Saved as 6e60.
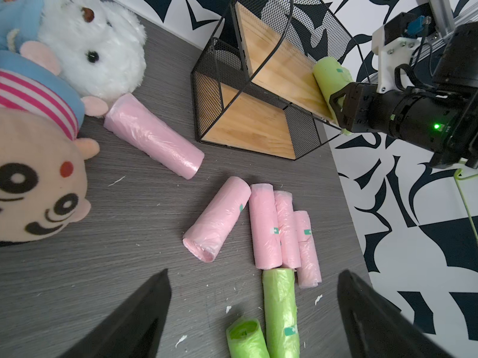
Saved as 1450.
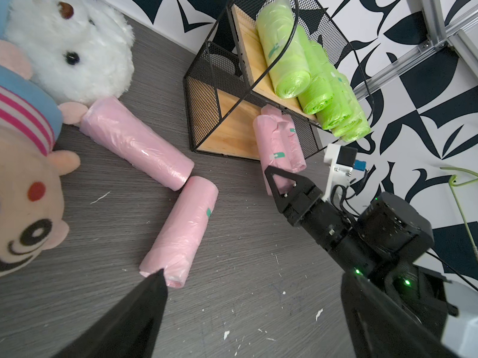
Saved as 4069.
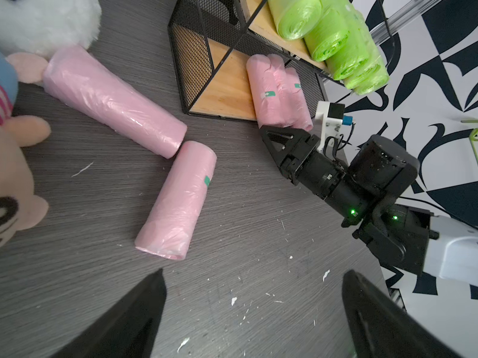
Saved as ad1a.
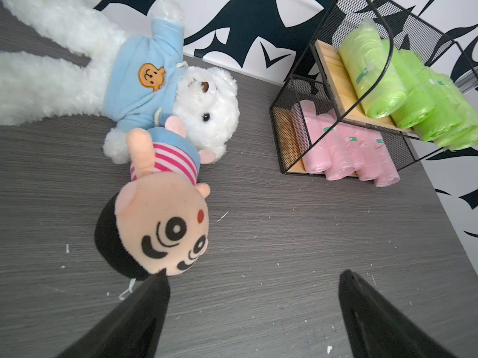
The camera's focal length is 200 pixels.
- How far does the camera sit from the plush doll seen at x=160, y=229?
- The plush doll seen at x=160, y=229 sits about 18.8 centimetres away.
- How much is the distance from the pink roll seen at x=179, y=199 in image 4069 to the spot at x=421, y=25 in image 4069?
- It comes to 80.5 centimetres.
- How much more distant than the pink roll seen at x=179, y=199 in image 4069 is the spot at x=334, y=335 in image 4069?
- 15.8 centimetres.
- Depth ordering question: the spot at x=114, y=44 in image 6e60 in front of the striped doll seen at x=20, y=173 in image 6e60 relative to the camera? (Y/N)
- N
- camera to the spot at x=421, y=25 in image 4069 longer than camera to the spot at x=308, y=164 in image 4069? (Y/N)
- Y
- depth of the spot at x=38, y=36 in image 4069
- I'd estimate 18.2 centimetres.
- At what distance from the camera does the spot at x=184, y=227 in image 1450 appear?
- It's 26.1 centimetres away.
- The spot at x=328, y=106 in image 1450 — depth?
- It's 32.3 centimetres away.
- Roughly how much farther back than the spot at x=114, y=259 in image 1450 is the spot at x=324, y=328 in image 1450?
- The gap is 18.2 centimetres.
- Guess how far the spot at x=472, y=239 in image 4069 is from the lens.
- Its depth is about 21.1 centimetres.
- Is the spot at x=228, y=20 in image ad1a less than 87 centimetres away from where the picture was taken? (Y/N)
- Y
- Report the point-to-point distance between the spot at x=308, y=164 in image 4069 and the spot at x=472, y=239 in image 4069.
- Close to 19.7 centimetres.
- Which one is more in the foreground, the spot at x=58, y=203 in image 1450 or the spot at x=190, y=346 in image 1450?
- The spot at x=58, y=203 in image 1450, I think.
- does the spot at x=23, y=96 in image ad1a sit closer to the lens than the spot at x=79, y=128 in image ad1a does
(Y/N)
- Y
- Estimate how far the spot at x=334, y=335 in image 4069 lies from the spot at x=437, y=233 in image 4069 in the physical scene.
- That's roughly 28.4 centimetres.
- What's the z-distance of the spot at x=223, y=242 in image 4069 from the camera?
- About 30.4 centimetres from the camera.
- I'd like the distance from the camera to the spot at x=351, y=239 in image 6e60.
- 62.7 centimetres or so.
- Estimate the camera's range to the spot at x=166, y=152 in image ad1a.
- Maybe 24.0 centimetres.
